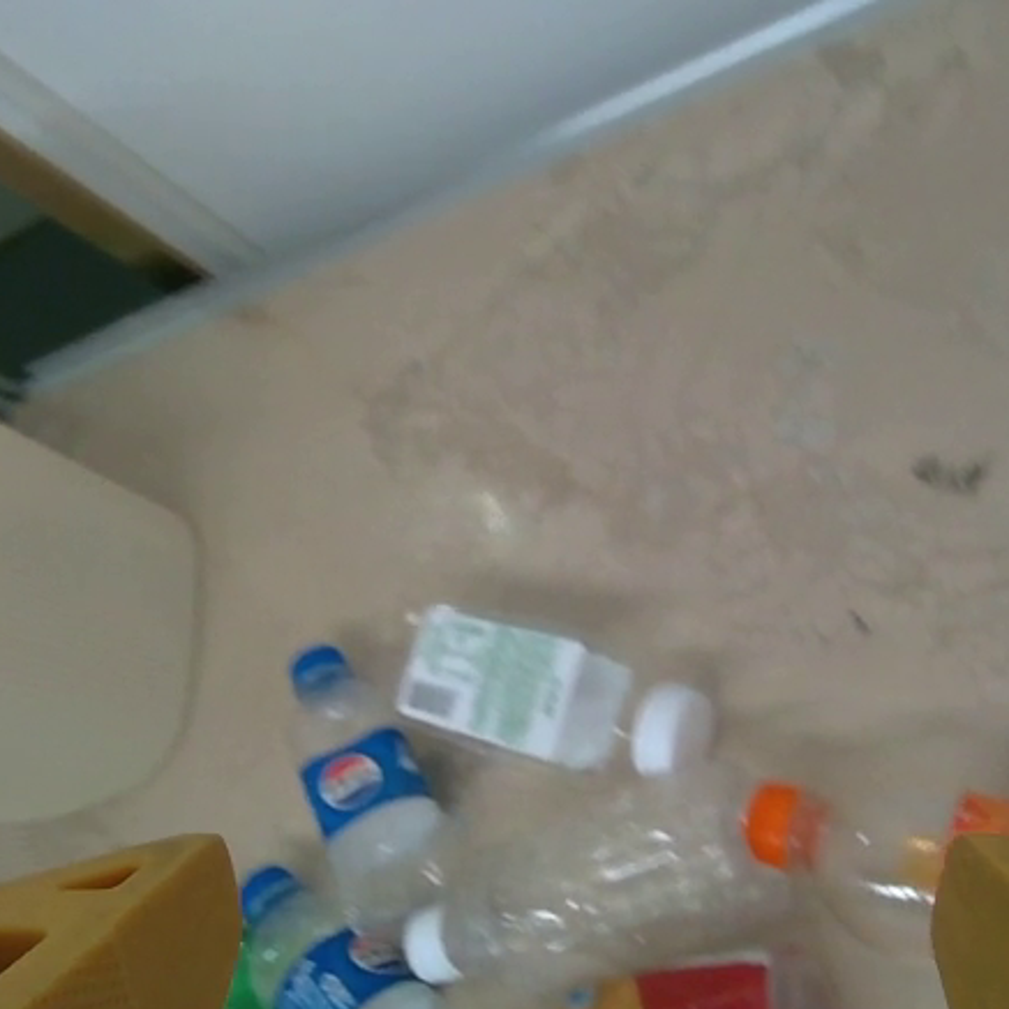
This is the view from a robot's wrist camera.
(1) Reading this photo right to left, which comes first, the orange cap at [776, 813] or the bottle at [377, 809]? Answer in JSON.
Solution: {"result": "the orange cap"}
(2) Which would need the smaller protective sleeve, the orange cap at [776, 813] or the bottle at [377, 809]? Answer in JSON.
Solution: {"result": "the orange cap"}
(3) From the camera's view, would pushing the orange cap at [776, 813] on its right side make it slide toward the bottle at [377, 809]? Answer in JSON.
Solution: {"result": "yes"}
